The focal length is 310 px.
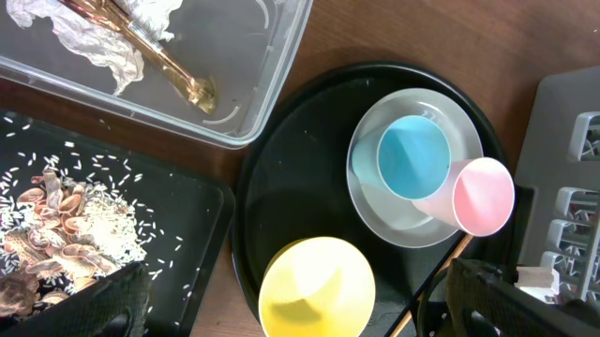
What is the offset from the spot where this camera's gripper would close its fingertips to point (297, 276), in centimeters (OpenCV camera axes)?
(-0.3, 8.5, 24.0)

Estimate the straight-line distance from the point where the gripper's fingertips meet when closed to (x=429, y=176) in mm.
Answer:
233

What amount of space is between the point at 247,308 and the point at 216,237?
0.09 m

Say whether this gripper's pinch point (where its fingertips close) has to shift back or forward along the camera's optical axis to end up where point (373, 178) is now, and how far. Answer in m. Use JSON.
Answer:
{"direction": "forward", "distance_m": 0.205}

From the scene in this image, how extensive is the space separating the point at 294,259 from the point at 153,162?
6.96 inches

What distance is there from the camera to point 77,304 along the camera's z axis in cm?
6.6

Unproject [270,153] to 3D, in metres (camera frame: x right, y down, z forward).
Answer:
(-0.033, -0.018, 0.331)

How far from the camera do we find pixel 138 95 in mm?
290

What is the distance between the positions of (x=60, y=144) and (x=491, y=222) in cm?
41.9

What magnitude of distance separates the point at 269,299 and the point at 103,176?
0.20m

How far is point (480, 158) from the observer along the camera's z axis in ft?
0.95

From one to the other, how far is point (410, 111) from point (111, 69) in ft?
1.06

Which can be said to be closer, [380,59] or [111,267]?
[111,267]

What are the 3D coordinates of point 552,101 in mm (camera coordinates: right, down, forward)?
(344, -93, 412)

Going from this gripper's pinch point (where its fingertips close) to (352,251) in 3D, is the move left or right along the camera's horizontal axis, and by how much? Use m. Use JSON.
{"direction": "right", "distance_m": 0.052}

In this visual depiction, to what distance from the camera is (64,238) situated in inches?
10.69

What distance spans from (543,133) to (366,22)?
28.5cm

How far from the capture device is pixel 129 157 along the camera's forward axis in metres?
0.29

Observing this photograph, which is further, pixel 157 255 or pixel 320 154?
pixel 320 154

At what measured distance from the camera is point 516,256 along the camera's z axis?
1.283ft

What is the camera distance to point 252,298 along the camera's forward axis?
31.7cm

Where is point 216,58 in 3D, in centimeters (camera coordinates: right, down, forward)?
(-8.7, -11.4, 31.1)

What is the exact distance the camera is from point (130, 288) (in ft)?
0.28

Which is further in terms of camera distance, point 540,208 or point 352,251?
point 540,208

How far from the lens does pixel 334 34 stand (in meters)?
0.35
